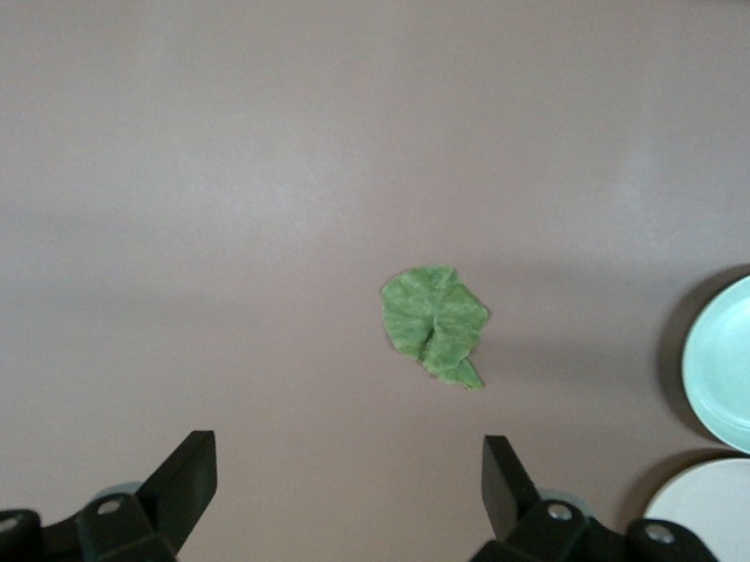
sideways and up-down fingertip shift to the wrinkled pale green lettuce leaf @ (434,316)	2.7in to the right, then 0.1in up
fingertip plane to the wrinkled pale green lettuce leaf @ (434,316)	12.3in
